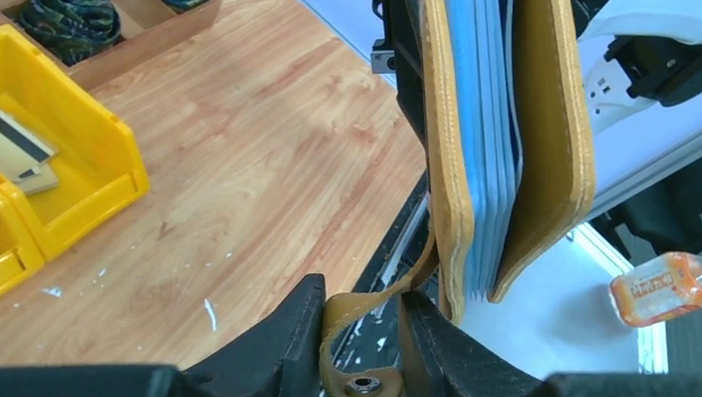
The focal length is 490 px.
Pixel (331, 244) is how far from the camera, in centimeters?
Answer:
It's about 61.8 cm away.
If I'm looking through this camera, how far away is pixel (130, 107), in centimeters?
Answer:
It's 56.7 cm away.
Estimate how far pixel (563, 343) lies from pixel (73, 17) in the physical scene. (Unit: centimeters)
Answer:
Roughly 79.2 cm in a straight line.
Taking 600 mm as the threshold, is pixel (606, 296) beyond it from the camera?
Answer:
yes
